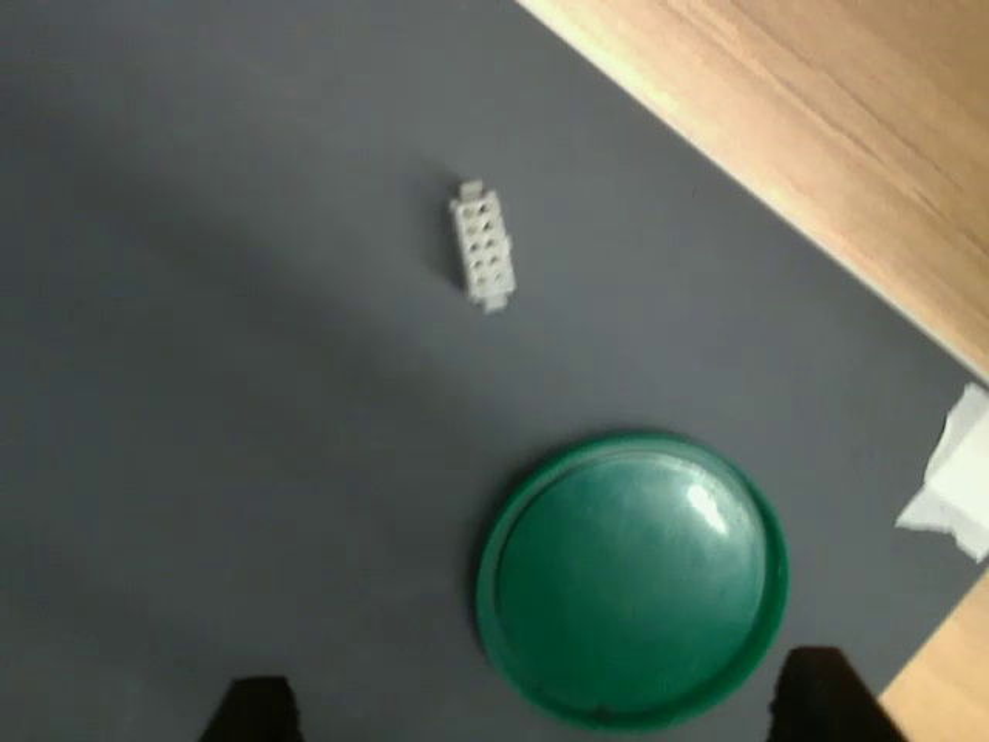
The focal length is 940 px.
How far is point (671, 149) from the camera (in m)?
0.245
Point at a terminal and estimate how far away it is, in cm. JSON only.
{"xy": [481, 248], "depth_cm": 22.6}
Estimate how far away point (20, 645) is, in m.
0.257
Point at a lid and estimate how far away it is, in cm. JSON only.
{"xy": [632, 577], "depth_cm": 26.6}
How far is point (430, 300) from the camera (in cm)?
24.8
